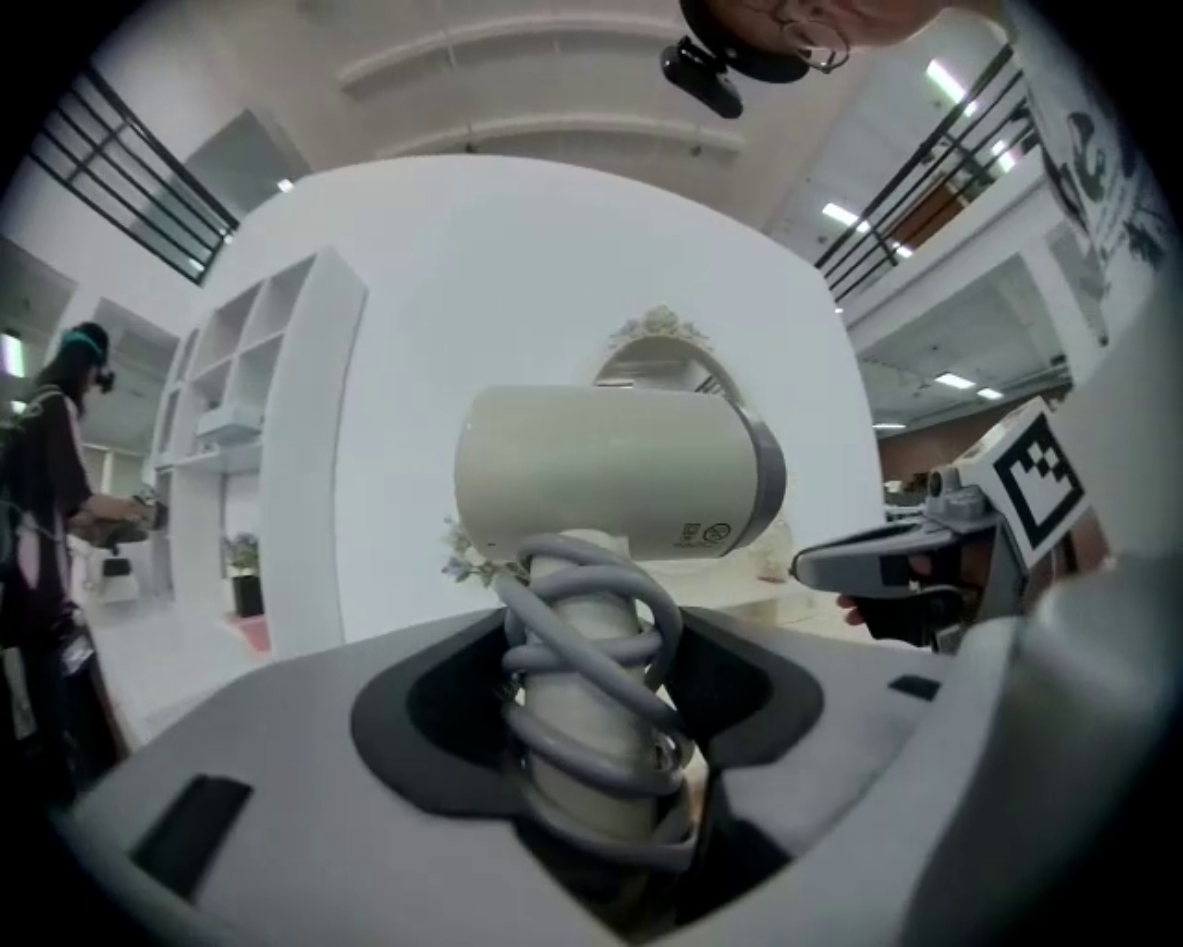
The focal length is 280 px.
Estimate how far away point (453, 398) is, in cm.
69.1
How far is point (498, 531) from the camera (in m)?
0.096
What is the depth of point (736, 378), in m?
0.734
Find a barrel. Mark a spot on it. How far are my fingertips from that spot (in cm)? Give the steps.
Where the fingertips would meet: at (610, 601), depth ≈ 11.0 cm
Barrel: at (610, 478), depth ≈ 9.4 cm
Ahead = object depth − fingertip depth = 9.4 − 11.0 = -1.6 cm
Right of the fingertips ≈ -0.1 cm
Down from the fingertips ≈ -5.2 cm
Straight-line distance = √(ahead² + right² + down²) = √((-1.6)² + (-0.1)² + (-5.2)²) = 5.4 cm
